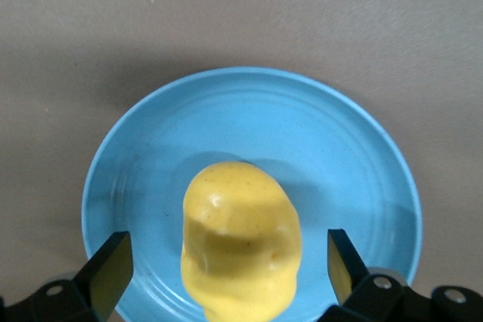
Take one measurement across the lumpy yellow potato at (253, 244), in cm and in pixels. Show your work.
Real span ~ 6.1 cm
Opposite edges: (182, 244), (301, 244)
Apparent span = 301 - 182 = 119 px
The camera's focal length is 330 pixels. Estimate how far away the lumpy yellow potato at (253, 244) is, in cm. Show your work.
Distance = focal length * real span / apparent span = 330 * 6.1 / 119 = 16.9 cm
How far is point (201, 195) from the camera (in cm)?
17.2
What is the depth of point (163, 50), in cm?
19.6
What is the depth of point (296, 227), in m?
0.17
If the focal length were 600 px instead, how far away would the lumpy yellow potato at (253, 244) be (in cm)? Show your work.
Distance = focal length * real span / apparent span = 600 * 6.1 / 119 = 30.8 cm
